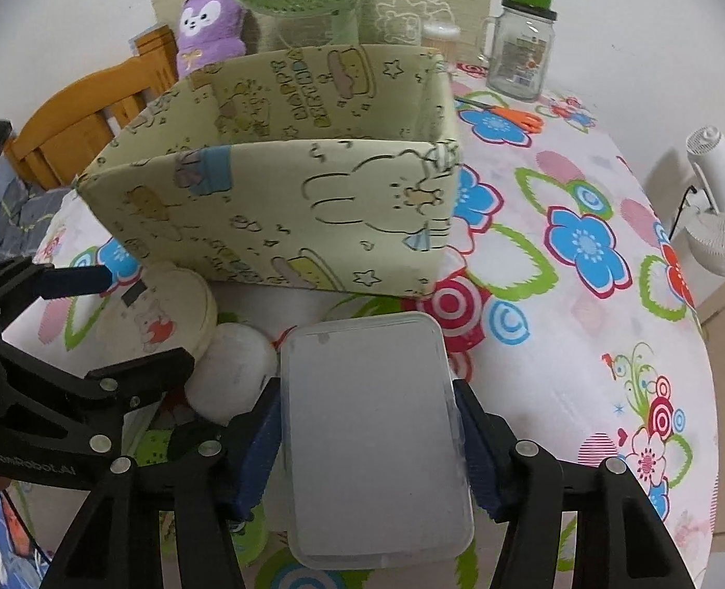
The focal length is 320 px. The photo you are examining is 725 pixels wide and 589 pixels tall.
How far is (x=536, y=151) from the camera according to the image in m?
0.259

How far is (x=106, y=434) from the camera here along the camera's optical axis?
0.237ft

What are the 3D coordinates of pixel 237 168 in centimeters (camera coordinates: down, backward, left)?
(-4.7, -10.6, 4.6)

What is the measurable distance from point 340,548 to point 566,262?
0.692 feet

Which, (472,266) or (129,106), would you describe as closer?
(472,266)

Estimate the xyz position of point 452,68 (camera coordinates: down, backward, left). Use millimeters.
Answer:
(-338, -377, -132)

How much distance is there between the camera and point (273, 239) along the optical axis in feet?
0.462

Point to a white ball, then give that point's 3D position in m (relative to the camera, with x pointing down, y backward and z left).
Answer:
(232, 371), at (0.037, -0.142, 0.063)

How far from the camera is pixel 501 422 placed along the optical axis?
0.084 metres

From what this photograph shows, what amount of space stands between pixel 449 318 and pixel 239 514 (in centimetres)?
14.2

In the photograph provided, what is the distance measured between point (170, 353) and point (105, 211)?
0.096m

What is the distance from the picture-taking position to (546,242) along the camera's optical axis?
19.8 cm

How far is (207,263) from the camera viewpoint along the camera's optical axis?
6.66 inches

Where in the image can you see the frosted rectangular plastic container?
[374,436]

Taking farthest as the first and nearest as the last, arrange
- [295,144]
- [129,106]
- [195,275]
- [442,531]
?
1. [129,106]
2. [195,275]
3. [295,144]
4. [442,531]

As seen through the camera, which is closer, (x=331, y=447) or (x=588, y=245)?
(x=331, y=447)

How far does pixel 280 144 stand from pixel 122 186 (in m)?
0.087

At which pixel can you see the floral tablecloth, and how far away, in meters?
(578, 312), 0.168 meters

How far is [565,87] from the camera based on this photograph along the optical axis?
1.260 ft

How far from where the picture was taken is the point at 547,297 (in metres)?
0.175

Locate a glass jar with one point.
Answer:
[521,58]
